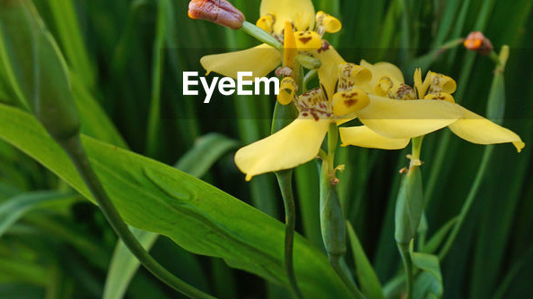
| the yellow flower located at (343, 108) max extent | 0.06 metres |
